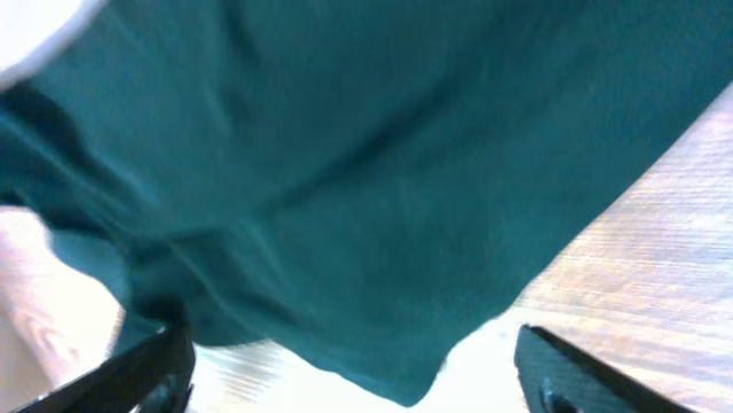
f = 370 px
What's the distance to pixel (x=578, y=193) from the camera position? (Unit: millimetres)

Depth: 134 mm.

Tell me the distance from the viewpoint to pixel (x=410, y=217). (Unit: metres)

Maybe 0.173 m.

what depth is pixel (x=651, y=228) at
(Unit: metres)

0.127 m, roughly.

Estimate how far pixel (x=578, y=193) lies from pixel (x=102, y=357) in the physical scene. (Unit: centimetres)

I'd say 62.7 cm.

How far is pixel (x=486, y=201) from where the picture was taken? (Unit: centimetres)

Around 15.1 cm.

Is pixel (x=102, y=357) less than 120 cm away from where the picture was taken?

Yes.

